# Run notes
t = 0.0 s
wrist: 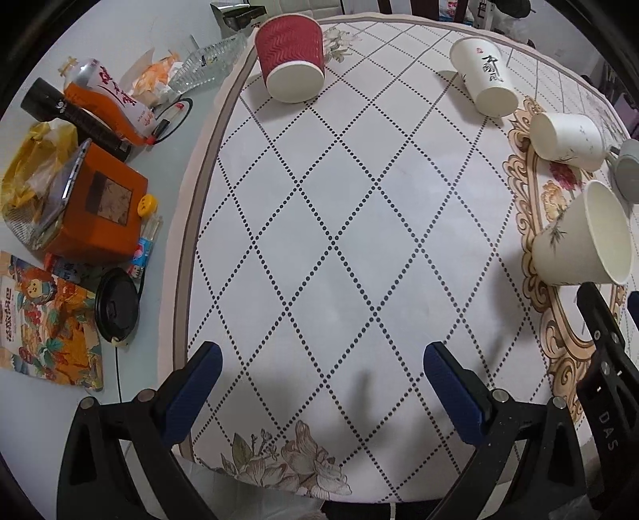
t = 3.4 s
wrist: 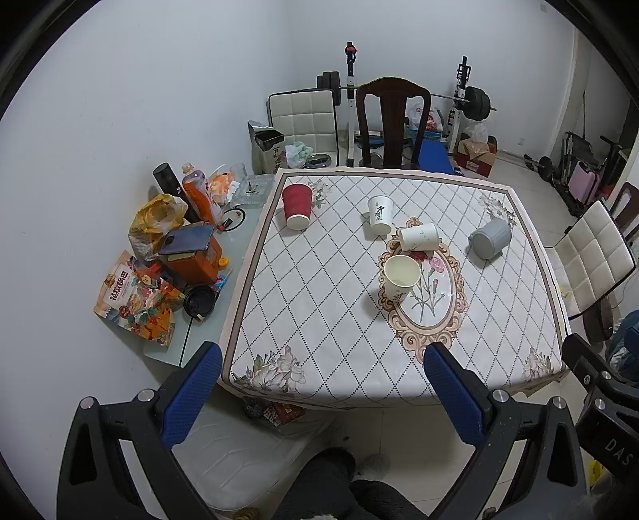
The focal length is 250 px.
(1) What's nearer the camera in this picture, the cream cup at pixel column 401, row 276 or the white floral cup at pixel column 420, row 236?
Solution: cream cup
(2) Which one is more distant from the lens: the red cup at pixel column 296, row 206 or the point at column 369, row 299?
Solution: red cup at pixel column 296, row 206
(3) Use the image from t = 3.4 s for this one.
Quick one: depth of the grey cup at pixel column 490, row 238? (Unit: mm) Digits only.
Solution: 498
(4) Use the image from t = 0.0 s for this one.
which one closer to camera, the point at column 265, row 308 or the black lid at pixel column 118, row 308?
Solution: point at column 265, row 308
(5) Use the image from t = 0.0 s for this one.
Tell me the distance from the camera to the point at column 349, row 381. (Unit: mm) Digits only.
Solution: 170
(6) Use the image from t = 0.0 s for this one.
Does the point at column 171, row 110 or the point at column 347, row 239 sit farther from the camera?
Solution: point at column 171, row 110
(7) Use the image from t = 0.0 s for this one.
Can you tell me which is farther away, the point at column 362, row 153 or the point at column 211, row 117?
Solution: point at column 211, row 117
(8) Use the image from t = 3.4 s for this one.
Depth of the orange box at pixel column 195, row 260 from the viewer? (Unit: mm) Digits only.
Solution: 510
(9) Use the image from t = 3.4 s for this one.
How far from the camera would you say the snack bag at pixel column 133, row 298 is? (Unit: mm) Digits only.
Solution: 443
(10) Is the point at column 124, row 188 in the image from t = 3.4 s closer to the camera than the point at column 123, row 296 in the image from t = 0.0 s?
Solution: No
